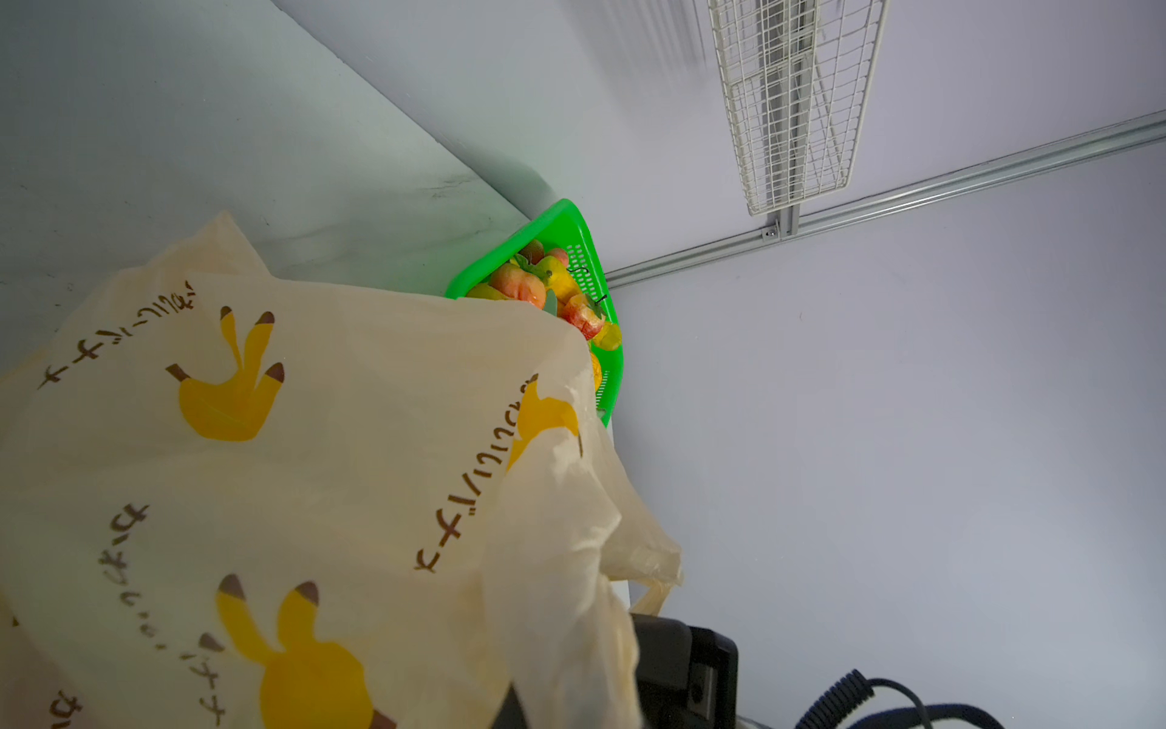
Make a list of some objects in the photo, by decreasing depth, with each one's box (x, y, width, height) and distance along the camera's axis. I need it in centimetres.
- green plastic basket: [445, 199, 179, 226]; 58.0 cm
- red and yellow fruit: [560, 293, 44, 47]; 52.2 cm
- white wire rack: [709, 0, 180, 215]; 43.4 cm
- red and yellow fruit: [489, 263, 58, 46]; 40.6 cm

